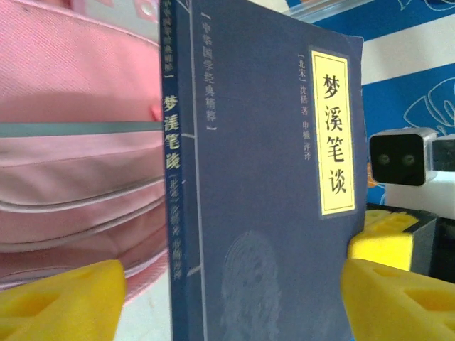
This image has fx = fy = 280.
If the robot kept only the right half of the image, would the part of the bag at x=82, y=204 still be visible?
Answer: no
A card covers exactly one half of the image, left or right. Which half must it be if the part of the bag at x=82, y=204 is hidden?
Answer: left
